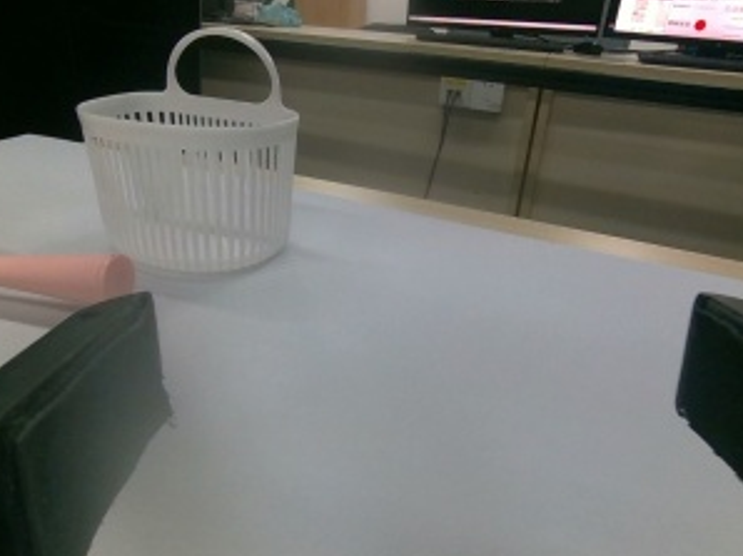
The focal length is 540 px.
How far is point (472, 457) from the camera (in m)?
0.217
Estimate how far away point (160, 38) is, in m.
1.267
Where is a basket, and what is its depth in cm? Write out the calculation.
Pixel: (190, 183)
Opposite edges: (95, 179), (296, 132)
Size in pixels = sqrt((296 - 95)^2 + (179 - 132)^2) = 206 px
Physical size: about 12.8 cm
Depth = focal length * physical size / size in pixels = 540 * 12.8 / 206 = 33.6 cm
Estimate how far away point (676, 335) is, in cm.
31.0
